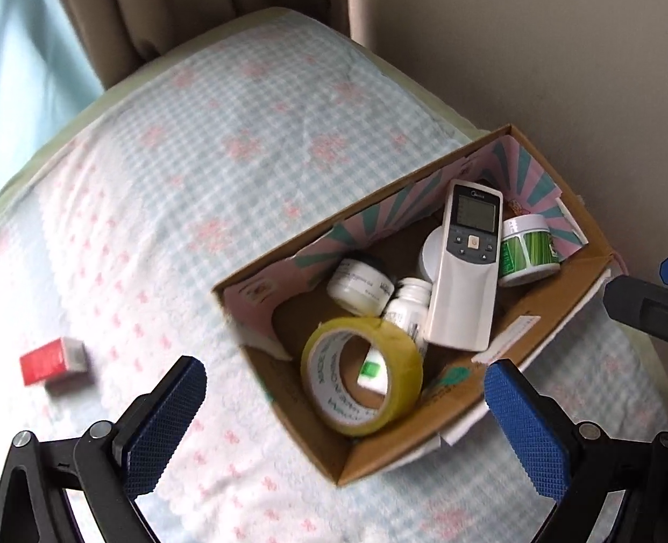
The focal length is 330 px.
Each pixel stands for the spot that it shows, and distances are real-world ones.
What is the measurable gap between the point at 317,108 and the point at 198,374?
0.39m

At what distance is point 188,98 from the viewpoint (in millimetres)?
424

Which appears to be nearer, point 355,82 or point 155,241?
point 155,241

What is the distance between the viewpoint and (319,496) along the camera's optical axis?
275mm

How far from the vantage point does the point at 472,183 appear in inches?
11.41

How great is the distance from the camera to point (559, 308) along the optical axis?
0.23m

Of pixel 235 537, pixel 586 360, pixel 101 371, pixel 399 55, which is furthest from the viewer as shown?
pixel 399 55

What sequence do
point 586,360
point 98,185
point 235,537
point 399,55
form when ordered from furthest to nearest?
point 399,55 > point 98,185 > point 586,360 > point 235,537

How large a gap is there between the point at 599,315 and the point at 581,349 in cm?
5.2

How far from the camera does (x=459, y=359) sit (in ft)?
0.93

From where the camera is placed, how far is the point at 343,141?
387mm

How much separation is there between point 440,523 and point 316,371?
0.692ft

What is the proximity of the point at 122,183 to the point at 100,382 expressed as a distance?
0.27 metres

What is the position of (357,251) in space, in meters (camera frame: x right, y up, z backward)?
(0.022, 0.018, -0.304)

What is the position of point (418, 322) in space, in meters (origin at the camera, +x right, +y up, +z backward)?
(0.072, -0.043, -0.275)

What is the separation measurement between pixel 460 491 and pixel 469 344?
0.16m

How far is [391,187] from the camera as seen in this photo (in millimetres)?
255

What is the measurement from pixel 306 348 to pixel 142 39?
0.65 metres

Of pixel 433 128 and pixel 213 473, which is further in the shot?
pixel 433 128

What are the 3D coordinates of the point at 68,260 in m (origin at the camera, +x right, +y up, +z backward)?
(-0.373, 0.013, -0.353)

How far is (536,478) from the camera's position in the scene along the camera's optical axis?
65 millimetres

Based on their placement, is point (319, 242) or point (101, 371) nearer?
point (319, 242)

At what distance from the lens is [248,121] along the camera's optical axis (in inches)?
15.73
